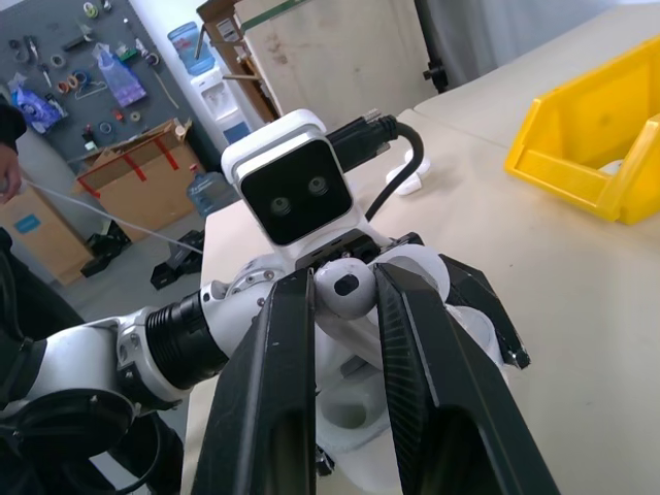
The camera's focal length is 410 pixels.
- Of the spot at (x=104, y=333) and the earbud at (x=345, y=291), which lies nearer to the camera?
- The earbud at (x=345, y=291)
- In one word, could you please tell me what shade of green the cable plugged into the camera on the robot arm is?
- Black
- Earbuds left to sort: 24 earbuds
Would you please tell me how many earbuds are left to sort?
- 24 earbuds
- In this picture, how far from the camera is the spot at (x=27, y=450)?
- 22.6 centimeters
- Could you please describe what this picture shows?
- A gripper holds a small white earbud above a pale table, with a white and black robot arm facing it and a cluttered workshop in the background.
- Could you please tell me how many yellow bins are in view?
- There is one yellow bin.
- Of the spot at (x=310, y=28) and the spot at (x=208, y=330), which has the smaller depth?
- The spot at (x=208, y=330)
